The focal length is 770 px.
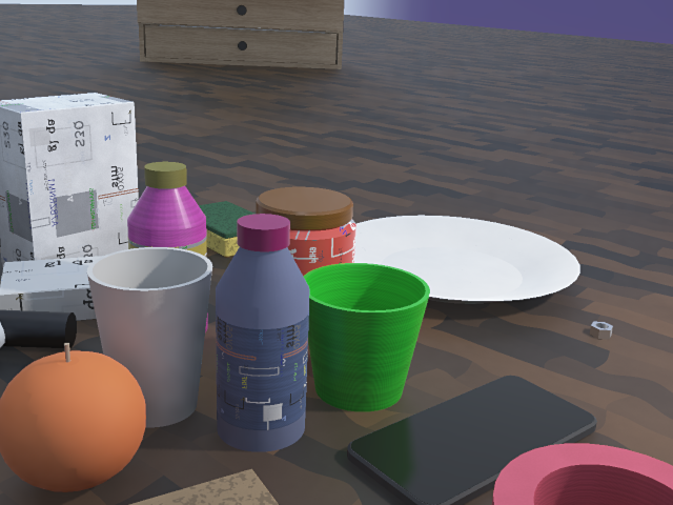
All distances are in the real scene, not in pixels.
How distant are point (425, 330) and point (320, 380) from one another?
14.5 centimetres

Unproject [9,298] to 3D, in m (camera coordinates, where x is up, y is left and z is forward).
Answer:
(-0.035, 0.250, 0.595)

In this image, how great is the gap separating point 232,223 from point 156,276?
0.935ft

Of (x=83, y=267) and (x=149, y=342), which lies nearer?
(x=149, y=342)

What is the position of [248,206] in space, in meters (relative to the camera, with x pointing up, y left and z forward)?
(0.056, 0.107, 0.938)

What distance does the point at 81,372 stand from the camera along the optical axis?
401 mm

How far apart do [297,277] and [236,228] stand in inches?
13.42

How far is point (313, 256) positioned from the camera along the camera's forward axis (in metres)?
0.580

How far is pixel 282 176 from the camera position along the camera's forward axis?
1087 millimetres

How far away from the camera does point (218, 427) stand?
473 millimetres

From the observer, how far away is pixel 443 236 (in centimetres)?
83.0

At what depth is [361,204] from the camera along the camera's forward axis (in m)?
0.969

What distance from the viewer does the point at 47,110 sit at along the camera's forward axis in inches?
25.21

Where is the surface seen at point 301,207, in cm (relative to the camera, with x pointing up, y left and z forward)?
(3.4, 2.7, 58.3)

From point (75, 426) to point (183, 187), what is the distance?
0.230m

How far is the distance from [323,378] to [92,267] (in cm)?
16.2

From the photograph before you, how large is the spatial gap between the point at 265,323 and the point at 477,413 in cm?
15.9

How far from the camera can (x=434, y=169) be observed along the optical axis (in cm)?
116.7

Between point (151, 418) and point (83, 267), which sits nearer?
point (151, 418)

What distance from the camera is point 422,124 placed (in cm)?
153.0
